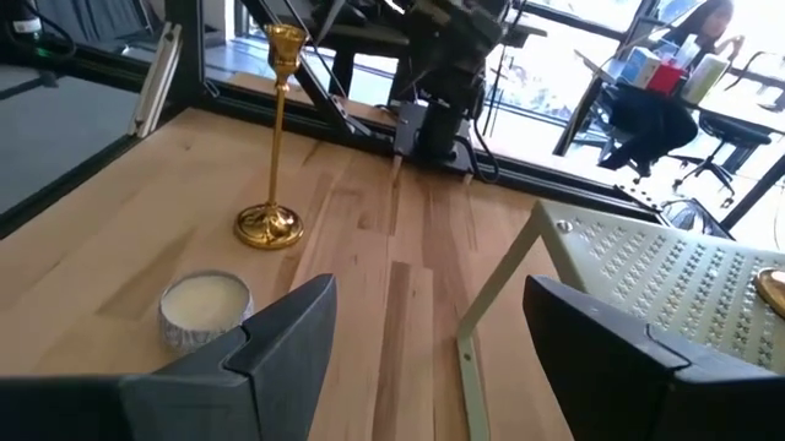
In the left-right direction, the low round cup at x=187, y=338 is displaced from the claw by 15 cm to the left.
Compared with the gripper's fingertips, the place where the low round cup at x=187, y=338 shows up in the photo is lower.
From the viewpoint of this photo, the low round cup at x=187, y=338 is 26 cm away.
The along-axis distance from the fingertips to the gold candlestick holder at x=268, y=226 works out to 26 cm.
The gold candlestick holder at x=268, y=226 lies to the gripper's left.
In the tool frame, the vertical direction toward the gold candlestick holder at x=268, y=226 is down.
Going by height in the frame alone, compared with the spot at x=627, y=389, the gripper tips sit higher.
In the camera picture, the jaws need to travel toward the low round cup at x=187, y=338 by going down.
